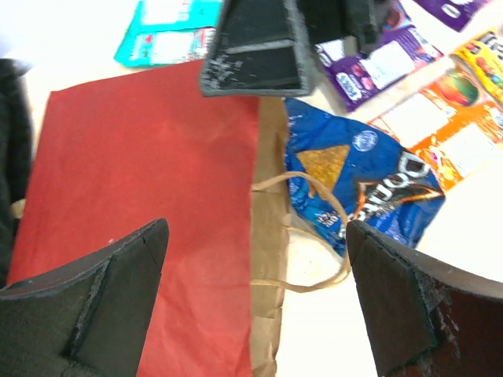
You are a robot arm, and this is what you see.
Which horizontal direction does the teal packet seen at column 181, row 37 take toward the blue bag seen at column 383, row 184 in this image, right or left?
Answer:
Right
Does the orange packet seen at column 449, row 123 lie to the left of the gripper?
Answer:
No
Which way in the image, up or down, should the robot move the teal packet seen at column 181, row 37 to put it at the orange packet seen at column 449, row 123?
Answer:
Down
